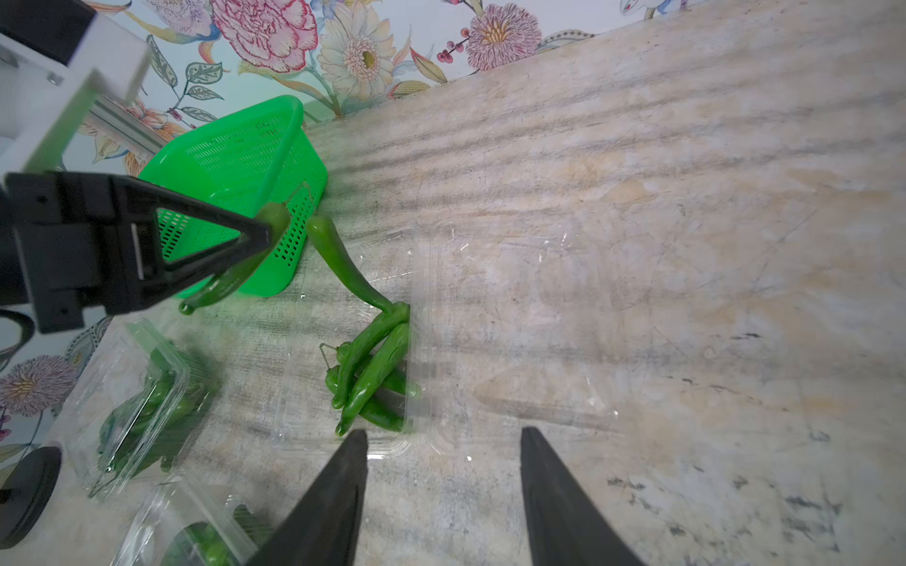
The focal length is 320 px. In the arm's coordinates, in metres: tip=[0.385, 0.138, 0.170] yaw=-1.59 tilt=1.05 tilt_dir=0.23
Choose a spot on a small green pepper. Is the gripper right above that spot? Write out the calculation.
Small green pepper: pixel (391, 352)
Going straight down, the gripper lands at: (536, 463)
Offset right in the image ≈ -0.104 m
Offset up in the image ≈ 0.076 m
Image right, in the arm's axes = (cos(yaw), sin(yaw)) = (cos(-1.59), sin(-1.59)) = (-0.019, -1.000)
Image up, in the arm's axes = (-sin(yaw), cos(yaw)) = (1.000, -0.019)
Move = offset right * image right + offset up * image up = -0.104 * (-0.019, -1.000) + 0.076 * (1.000, -0.019) = (0.078, 0.103) m
Goal = tip + move = (0.385, 0.138) + (0.078, 0.103) = (0.463, 0.241) m
Distance to move = sqrt(0.078^2 + 0.103^2) = 0.129 m
Lined up (within 0.02 m)? 0.129 >= 0.02, so no
